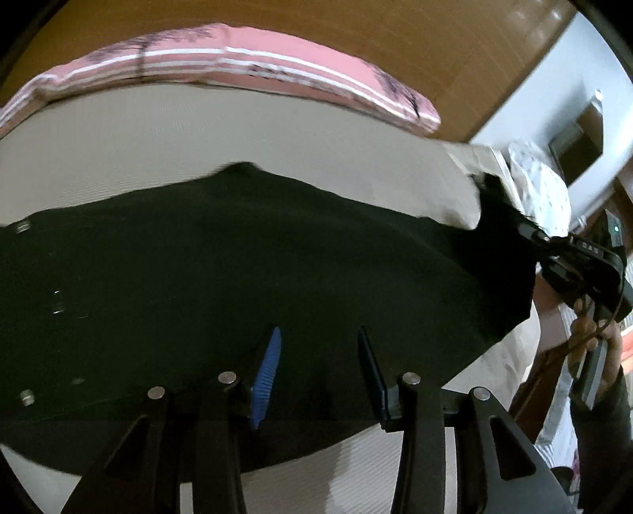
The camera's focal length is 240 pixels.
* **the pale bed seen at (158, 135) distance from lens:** 20 centimeters
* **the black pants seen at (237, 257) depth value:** 16 centimeters
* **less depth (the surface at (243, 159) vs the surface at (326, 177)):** the surface at (243, 159)
